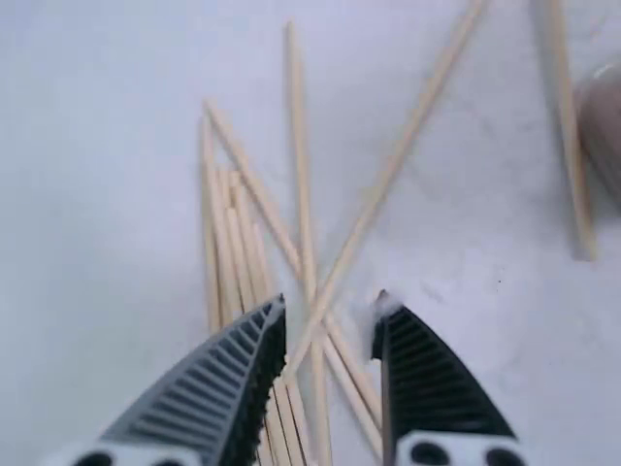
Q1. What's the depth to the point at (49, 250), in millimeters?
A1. 221 millimeters.

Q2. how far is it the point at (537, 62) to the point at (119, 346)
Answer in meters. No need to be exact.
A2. 0.23 meters.

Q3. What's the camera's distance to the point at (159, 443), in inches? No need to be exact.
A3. 3 inches.

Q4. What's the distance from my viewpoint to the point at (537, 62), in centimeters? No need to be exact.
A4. 18 centimeters.

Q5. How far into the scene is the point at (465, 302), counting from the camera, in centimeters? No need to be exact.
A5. 19 centimeters.

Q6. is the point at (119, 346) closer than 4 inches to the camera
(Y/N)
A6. N.

